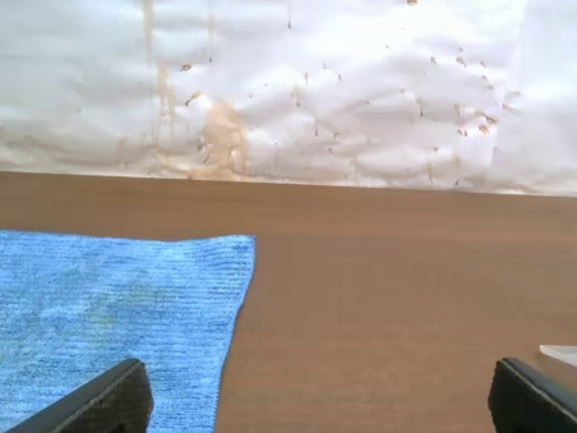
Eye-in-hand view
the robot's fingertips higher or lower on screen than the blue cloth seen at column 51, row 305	lower
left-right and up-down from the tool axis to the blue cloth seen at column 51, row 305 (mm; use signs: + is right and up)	[-240, -145]
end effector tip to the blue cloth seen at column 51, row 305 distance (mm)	348
